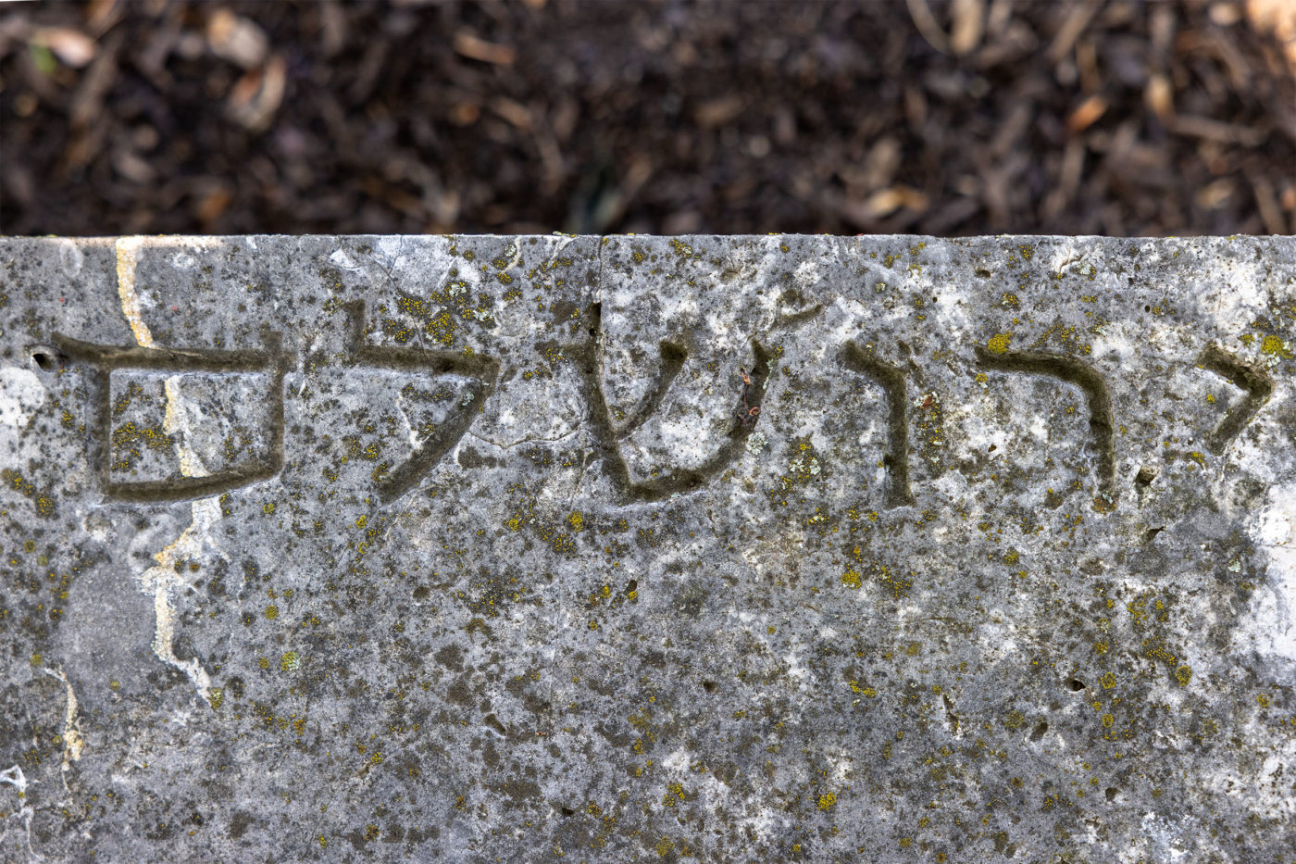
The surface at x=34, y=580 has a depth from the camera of 24.1cm.
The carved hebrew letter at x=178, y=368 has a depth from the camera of 24.4cm.
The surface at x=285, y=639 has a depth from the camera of 24.1cm.
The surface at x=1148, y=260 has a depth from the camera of 23.6cm.
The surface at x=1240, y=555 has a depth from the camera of 23.5cm.
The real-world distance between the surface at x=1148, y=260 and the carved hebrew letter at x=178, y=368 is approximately 21.3cm.
